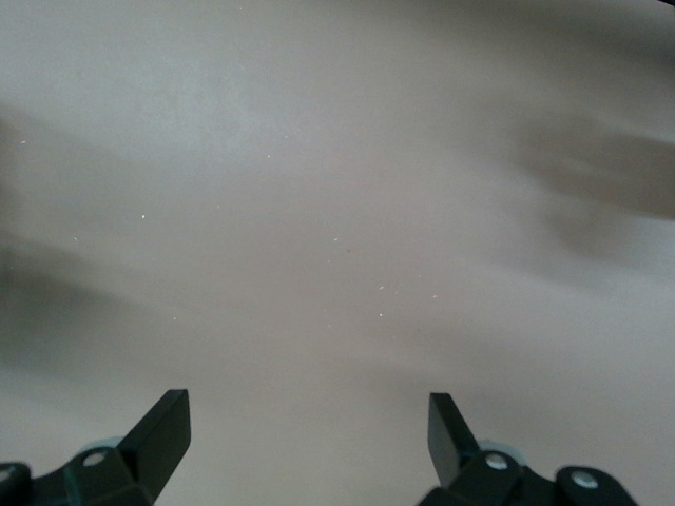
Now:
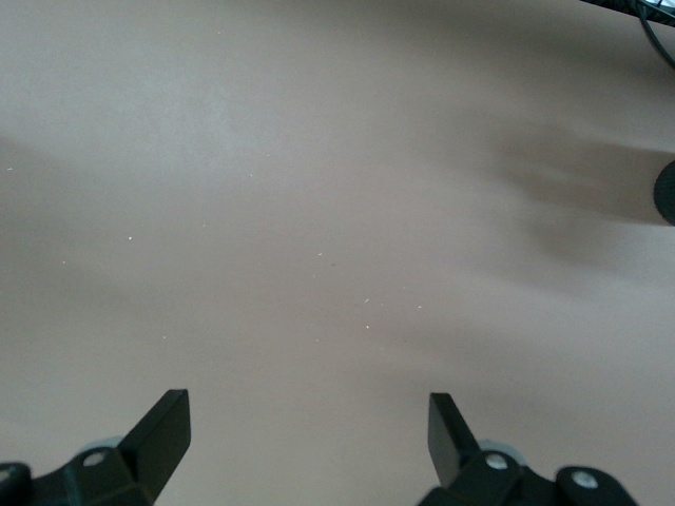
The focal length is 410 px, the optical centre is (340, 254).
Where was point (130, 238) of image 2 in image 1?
[143, 217]
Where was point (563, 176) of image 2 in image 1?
[587, 168]
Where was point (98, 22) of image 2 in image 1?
out of view
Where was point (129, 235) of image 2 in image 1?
[142, 213]
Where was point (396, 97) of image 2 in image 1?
[419, 81]
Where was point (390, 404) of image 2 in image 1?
[401, 393]
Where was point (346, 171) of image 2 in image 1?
[365, 155]
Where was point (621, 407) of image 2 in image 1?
[634, 405]
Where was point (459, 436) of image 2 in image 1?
on the gripper
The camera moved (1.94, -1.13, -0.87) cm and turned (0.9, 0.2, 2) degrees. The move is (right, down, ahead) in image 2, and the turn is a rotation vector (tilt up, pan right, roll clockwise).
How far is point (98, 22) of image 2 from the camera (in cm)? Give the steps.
Same point in image 1: out of view, so can't triangulate
Depth ≈ 53.2 cm
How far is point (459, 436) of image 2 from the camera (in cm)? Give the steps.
Same point in image 1: it moves with the camera, so can't triangulate
Depth ≈ 11.7 cm
